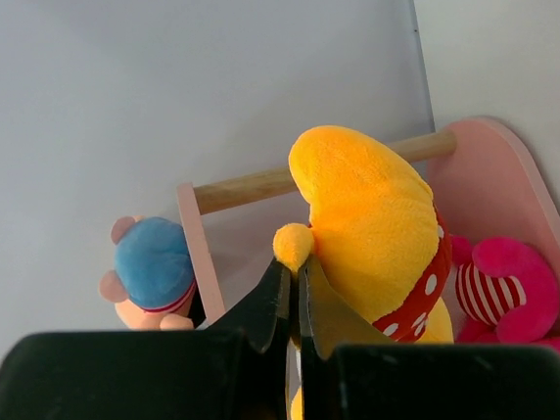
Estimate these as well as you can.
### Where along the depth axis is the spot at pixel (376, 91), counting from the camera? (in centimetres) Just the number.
55.2

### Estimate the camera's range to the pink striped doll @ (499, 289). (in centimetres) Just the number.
37.2

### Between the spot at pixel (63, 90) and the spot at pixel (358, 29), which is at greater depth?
spot at pixel (358, 29)

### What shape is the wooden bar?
a long, round rod

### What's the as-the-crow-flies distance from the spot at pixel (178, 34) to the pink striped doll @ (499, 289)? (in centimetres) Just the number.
47.2

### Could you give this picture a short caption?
A dark gripper reaches among colourful plush toys at a pink rack with a wooden rail.

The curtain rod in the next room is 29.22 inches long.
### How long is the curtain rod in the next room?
29.22 inches

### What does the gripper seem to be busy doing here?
handling a soft toy

